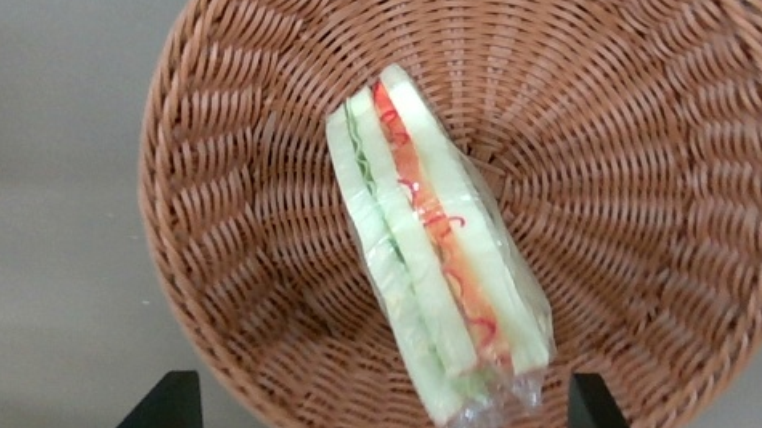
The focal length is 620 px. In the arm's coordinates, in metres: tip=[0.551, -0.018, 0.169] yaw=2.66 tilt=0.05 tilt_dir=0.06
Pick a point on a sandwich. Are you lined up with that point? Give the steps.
Sandwich: pixel (435, 254)
Where the gripper would land: (410, 287)
Error right in the image ~ 0.010 m
Error up in the image ~ 0.011 m
Image right, in the arm's axes = (cos(yaw), sin(yaw)) = (cos(2.66), sin(2.66)) = (-0.886, 0.463)
Image up, in the arm's axes = (-sin(yaw), cos(yaw)) = (-0.463, -0.886)
Move = error right * image right + error up * image up = 0.010 * (-0.886, 0.463) + 0.011 * (-0.463, -0.886) = (-0.014, -0.005) m
Target = tip + move = (0.551, -0.018) + (-0.014, -0.005) = (0.537, -0.023) m
Length of the move = sqrt((-0.014)**2 + (-0.005)**2) = 0.015 m
Lined up (within 0.02 m)? 0.015 < 0.02, so yes
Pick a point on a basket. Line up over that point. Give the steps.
Basket: pixel (642, 79)
Where the gripper would land: (410, 287)
Error right in the image ~ 0.106 m
Error up in the image ~ 0.073 m
Image right, in the arm's axes = (cos(yaw), sin(yaw)) = (cos(2.66), sin(2.66)) = (-0.886, 0.463)
Image up, in the arm's axes = (-sin(yaw), cos(yaw)) = (-0.463, -0.886)
Move = error right * image right + error up * image up = 0.106 * (-0.886, 0.463) + 0.073 * (-0.463, -0.886) = (-0.128, -0.016) m
Target = tip + move = (0.551, -0.018) + (-0.128, -0.016) = (0.423, -0.034) m
Length of the move = sqrt((-0.128)**2 + (-0.016)**2) = 0.129 m
Lined up before the move (within 0.02 m)? 0.129 >= 0.02, so no
